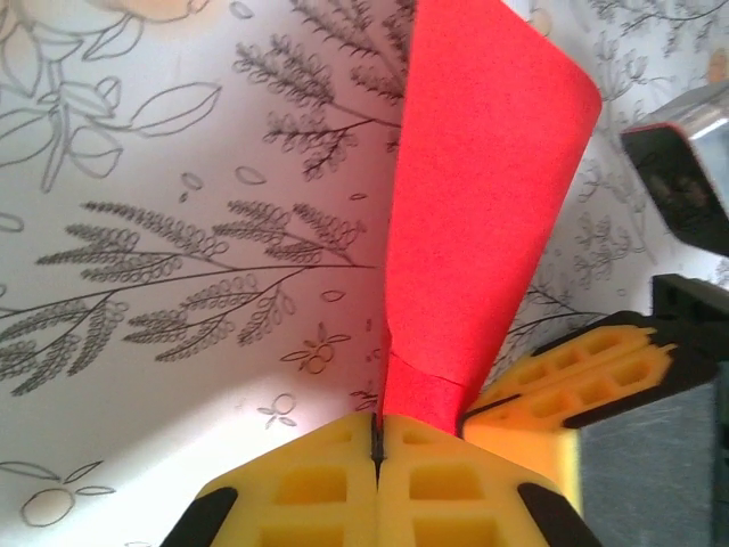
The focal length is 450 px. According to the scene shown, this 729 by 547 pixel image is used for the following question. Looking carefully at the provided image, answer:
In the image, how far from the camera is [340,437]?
0.080 m

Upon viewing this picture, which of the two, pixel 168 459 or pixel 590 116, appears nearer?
pixel 168 459

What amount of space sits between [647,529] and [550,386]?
4.2 cm

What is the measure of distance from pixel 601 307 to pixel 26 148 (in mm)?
194

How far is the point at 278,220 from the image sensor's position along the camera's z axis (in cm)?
11.0

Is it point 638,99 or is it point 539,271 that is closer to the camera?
point 539,271

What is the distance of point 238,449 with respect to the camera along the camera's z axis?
110mm

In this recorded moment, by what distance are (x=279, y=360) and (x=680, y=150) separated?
114 millimetres

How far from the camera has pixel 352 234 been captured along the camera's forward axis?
0.120 metres

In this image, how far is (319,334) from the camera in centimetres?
11.8

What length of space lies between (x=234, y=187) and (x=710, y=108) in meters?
0.113

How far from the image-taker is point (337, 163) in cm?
11.6

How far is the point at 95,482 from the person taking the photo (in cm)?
9.4

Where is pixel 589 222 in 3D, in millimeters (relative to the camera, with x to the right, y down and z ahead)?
(87, -20, 173)

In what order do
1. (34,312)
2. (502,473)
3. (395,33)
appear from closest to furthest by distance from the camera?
(502,473) → (34,312) → (395,33)

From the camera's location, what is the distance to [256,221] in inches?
4.21

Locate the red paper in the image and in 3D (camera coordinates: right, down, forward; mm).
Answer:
(478, 205), at (34, -21, 135)

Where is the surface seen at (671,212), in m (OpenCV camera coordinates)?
(0.092, -0.019, 0.134)
